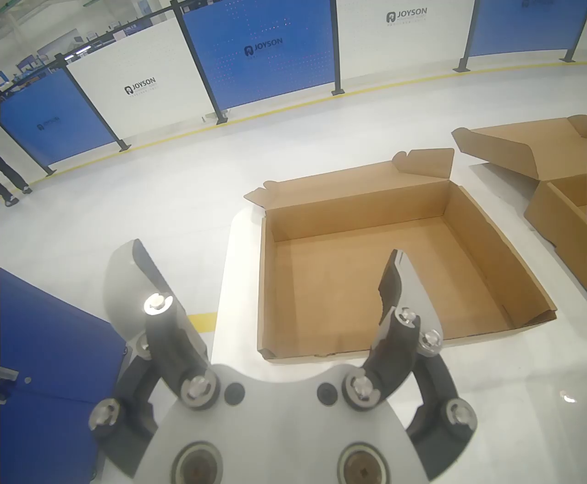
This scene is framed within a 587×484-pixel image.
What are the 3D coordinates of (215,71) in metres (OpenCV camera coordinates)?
(-0.812, -1.984, 2.477)

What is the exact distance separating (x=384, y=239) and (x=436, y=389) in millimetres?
337

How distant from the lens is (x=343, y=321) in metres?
0.303

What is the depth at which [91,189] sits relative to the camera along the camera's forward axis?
2.531 meters

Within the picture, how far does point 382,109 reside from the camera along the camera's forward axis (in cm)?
220.7

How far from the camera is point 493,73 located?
7.684 feet

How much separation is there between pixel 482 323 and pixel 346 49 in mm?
3122

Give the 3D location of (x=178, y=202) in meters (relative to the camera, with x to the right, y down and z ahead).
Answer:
(-0.955, -0.347, 1.949)

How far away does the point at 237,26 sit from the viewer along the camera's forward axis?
2.143m

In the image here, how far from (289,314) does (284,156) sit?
1900 mm

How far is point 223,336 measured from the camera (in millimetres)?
319

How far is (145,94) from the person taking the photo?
260.8 cm

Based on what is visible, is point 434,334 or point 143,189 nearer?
point 434,334

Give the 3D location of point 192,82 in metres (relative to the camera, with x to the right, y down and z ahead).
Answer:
(-1.112, -1.917, 2.550)

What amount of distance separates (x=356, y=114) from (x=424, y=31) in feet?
4.170

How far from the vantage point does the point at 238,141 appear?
246.9cm

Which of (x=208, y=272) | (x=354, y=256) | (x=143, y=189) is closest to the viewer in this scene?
(x=354, y=256)

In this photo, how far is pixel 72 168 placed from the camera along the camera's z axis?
10.474 ft

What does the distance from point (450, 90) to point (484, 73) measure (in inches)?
29.80

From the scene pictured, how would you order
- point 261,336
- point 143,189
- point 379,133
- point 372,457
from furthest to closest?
1. point 143,189
2. point 379,133
3. point 261,336
4. point 372,457

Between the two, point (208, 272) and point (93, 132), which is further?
point (93, 132)

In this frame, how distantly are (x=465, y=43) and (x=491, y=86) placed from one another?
26.35 inches

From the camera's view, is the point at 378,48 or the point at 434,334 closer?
the point at 434,334
